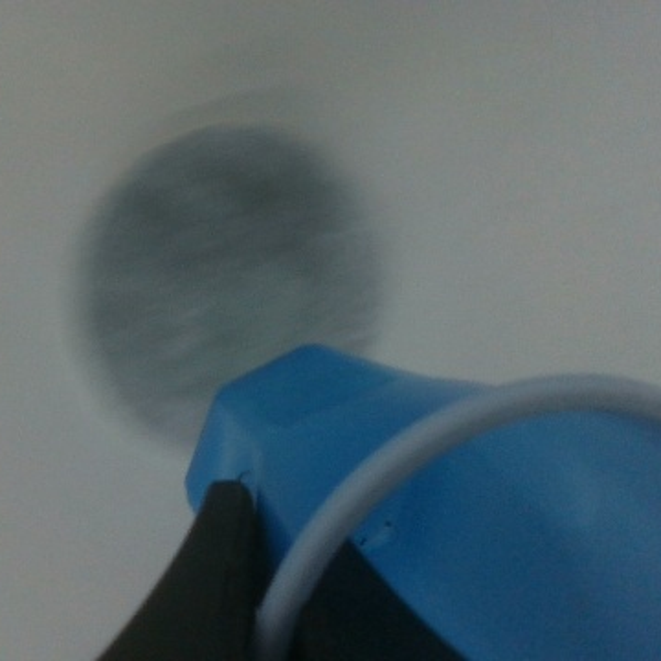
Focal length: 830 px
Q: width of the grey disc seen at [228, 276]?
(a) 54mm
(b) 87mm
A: b
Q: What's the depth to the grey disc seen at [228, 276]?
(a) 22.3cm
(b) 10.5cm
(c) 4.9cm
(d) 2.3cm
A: a
